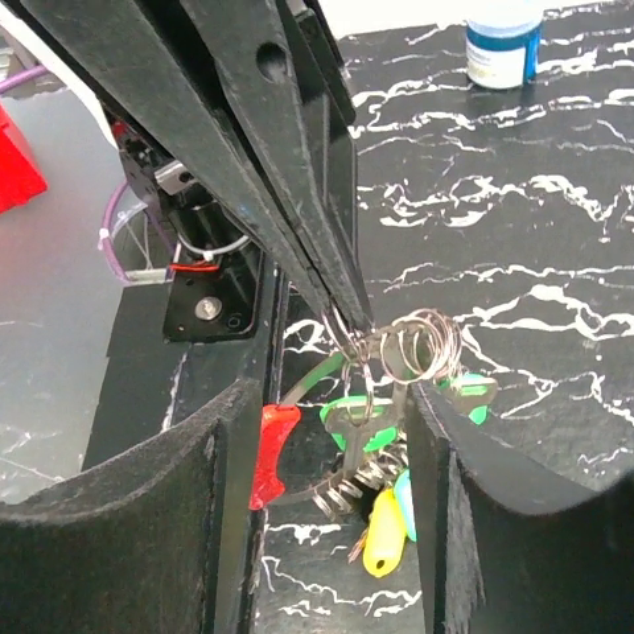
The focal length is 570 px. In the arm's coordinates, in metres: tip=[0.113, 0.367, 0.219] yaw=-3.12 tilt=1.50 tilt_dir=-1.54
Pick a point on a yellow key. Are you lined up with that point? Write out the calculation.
Yellow key: pixel (385, 547)
Spot straight below the gripper: (397, 565)
Gap right in the image ≈ -0.006 m
Gap up in the image ≈ 0.007 m
Image right, in the arm's axes = (cos(yaw), sin(yaw)) = (cos(-3.12), sin(-3.12)) = (-1.000, -0.022)
Image up, in the arm's axes = (-sin(yaw), cos(yaw)) = (0.022, -1.000)
Move = gap right × image right + gap up × image up = -0.006 × (-1.000, -0.022) + 0.007 × (0.022, -1.000) = (0.006, -0.007) m
Goal = tip + move = (0.113, 0.367) + (0.006, -0.007) = (0.119, 0.360) m
Length of the move = √(0.006² + (-0.007)²) = 0.009 m
Lined up (within 0.02 m)? 0.009 < 0.02, so yes
